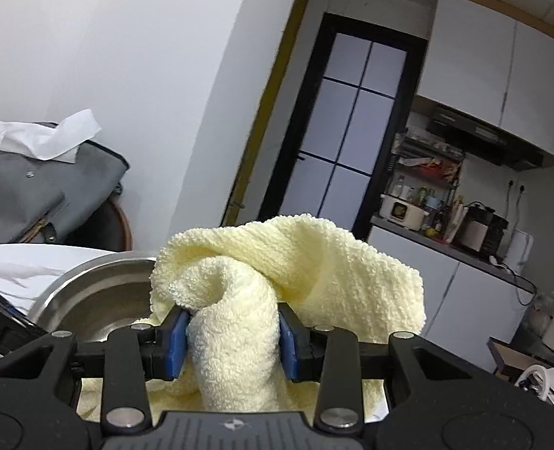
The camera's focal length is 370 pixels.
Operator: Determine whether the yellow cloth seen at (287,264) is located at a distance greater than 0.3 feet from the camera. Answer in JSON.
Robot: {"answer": true}
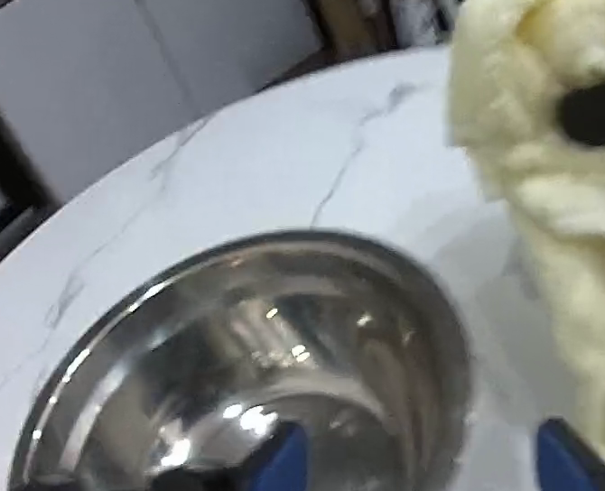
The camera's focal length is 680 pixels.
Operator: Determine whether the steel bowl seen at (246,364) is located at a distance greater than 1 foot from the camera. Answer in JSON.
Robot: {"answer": false}
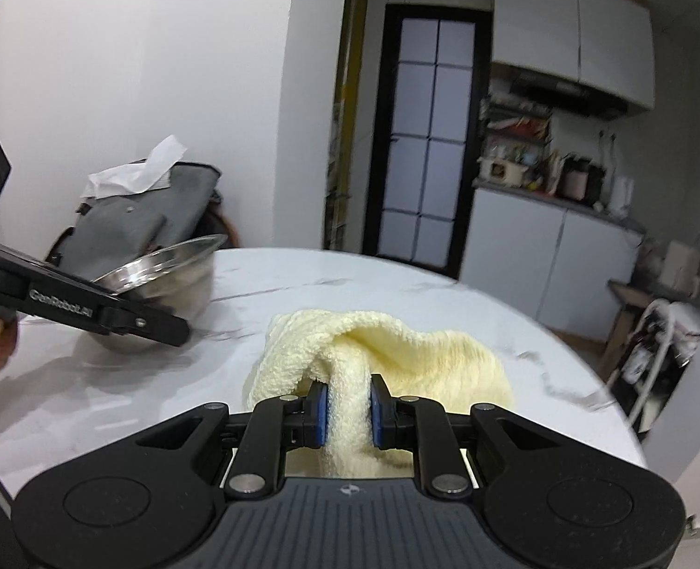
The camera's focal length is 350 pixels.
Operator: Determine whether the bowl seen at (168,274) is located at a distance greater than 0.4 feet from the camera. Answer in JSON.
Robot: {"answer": true}
